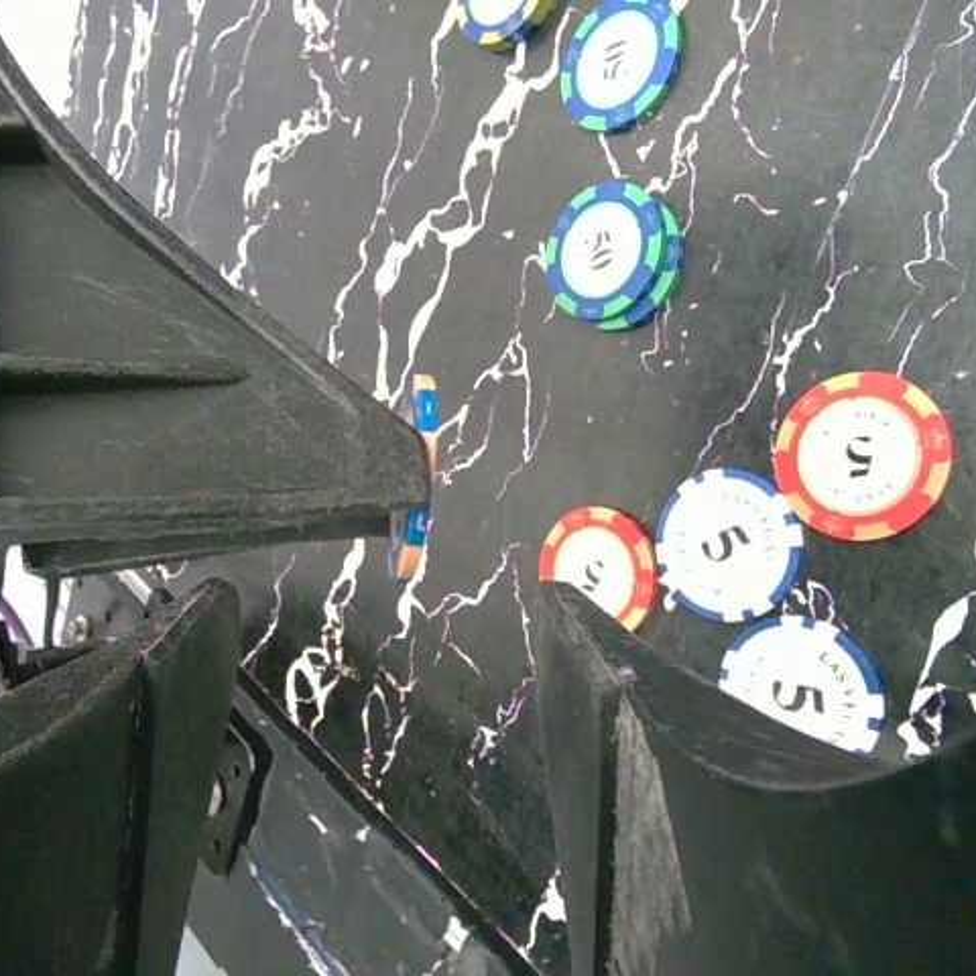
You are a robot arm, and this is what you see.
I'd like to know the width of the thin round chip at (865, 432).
I'd say 3.9 centimeters.

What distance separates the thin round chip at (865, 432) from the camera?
It's roughly 20.5 centimeters from the lens.

